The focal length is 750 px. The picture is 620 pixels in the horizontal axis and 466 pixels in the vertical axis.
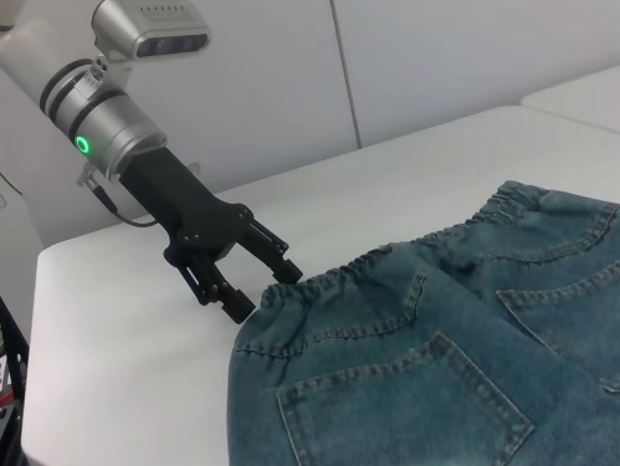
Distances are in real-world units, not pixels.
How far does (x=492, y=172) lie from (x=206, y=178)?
0.34 metres

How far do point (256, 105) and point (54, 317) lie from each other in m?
0.34

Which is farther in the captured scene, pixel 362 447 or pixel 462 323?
pixel 462 323

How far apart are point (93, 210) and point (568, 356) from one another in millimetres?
598

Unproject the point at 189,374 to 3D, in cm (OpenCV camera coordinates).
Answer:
(-8.8, 10.4, 54.6)

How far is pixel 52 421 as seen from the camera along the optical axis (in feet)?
1.74

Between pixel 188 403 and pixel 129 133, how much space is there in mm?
194

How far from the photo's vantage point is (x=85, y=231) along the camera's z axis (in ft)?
2.93

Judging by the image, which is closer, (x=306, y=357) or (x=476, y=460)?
(x=476, y=460)

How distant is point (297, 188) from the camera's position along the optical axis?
2.800 feet

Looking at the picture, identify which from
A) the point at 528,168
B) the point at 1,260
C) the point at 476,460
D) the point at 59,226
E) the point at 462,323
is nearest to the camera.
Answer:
the point at 476,460

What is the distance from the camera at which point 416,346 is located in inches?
19.95

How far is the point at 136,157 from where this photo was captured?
0.54 metres

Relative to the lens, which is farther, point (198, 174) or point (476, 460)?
point (198, 174)

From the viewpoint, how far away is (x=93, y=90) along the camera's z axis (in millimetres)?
536

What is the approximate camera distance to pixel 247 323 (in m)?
0.56

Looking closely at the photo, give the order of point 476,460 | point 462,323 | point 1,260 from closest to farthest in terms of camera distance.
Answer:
point 476,460 < point 462,323 < point 1,260

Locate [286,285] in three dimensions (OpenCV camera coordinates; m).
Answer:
(-0.018, 0.041, 0.586)

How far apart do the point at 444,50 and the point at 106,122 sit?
50.9 centimetres

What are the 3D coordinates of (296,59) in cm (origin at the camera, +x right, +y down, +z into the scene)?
(-1.6, -20.0, 87.0)

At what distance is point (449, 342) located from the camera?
49.7 cm

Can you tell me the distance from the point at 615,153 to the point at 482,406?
387 mm

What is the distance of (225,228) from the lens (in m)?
0.54
